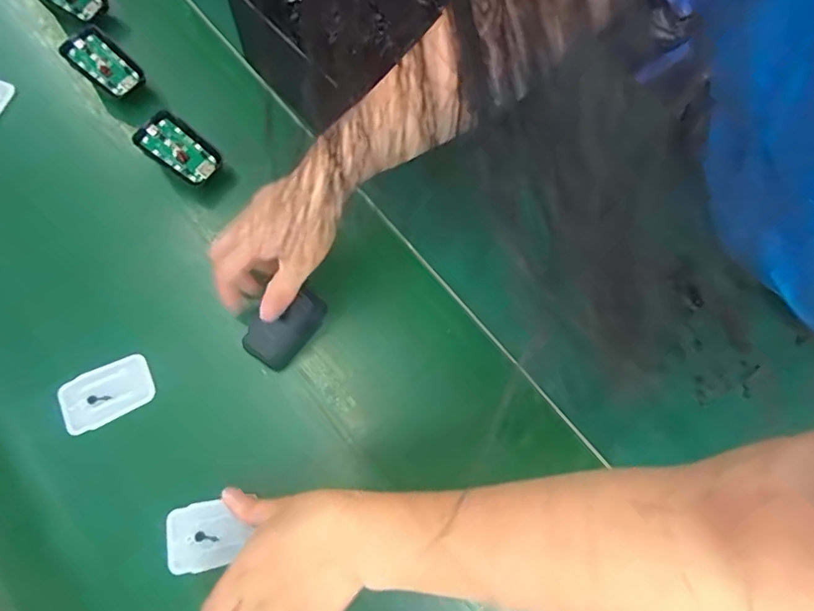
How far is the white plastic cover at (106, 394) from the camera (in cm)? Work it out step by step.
Edge pixels: (61, 413), (152, 378)
Actual span ≈ 7.8 cm
Span in the image = sqrt((152 - 61)^2 + (413 - 378)^2) = 97 px
Focal length ≈ 500 px
Depth = focal length * actual span / span in the image = 500 * 7.8 / 97 = 40.2 cm
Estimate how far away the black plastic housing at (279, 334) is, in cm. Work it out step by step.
Edge pixels: (310, 289), (253, 356)
Actual span ≈ 7.2 cm
Span in the image = sqrt((310 - 253)^2 + (356 - 289)^2) = 88 px
Depth = focal length * actual span / span in the image = 500 * 7.2 / 88 = 40.9 cm
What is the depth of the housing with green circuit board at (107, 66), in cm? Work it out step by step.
Edge pixels: (72, 36), (133, 91)
Actual span ≈ 7.9 cm
Span in the image = sqrt((133 - 72)^2 + (91 - 36)^2) = 82 px
Depth = focal length * actual span / span in the image = 500 * 7.9 / 82 = 48.2 cm
